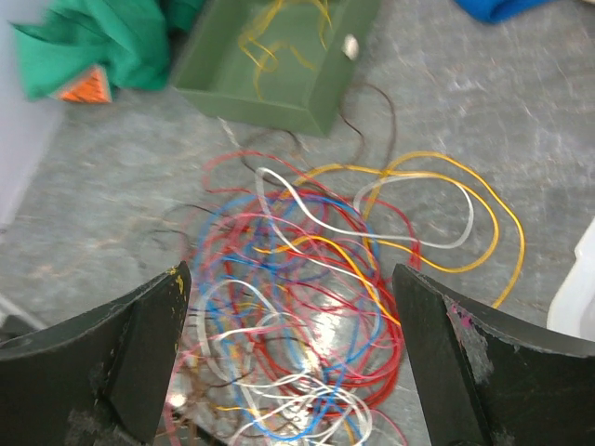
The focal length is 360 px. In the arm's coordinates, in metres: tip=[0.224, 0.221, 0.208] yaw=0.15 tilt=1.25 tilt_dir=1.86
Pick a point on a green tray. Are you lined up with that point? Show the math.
Green tray: pixel (298, 87)
Where the gripper would land if lowered straight down: (380, 318)
Offset right in the picture ≈ -0.072 m
Offset up in the picture ≈ 0.273 m
Picture right, in the arm's axes = (cos(yaw), sin(yaw)) = (cos(0.15), sin(0.15)) = (0.989, 0.149)
Picture up, in the arm's axes = (-sin(yaw), cos(yaw)) = (-0.149, 0.989)
Move = offset right × picture right + offset up × picture up = -0.072 × (0.989, 0.149) + 0.273 × (-0.149, 0.989) = (-0.112, 0.259) m
New position = tip + move = (0.224, 0.221) + (-0.112, 0.259) = (0.112, 0.480) m
Distance to move = √((-0.112)² + 0.259²) = 0.282 m
Lined up (within 0.02 m)? 0.282 ≥ 0.02, so no
